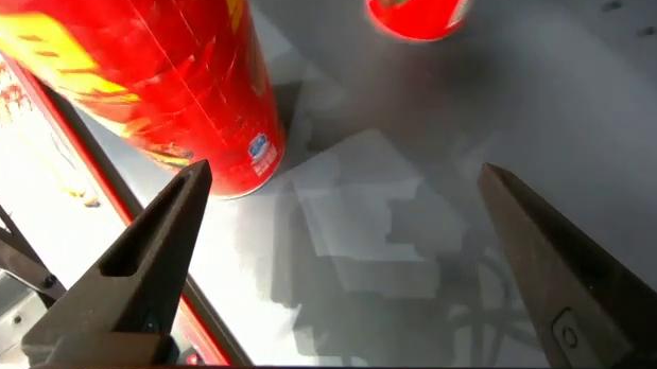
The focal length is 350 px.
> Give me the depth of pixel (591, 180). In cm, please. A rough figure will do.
Roughly 22 cm.
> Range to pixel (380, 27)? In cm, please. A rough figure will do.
Roughly 25 cm.
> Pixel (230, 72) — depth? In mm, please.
Roughly 109 mm.
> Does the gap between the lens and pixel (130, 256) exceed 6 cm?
Yes.
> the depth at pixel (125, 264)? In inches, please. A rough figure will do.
Roughly 3 in.
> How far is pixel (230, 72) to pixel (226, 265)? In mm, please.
Roughly 121 mm.
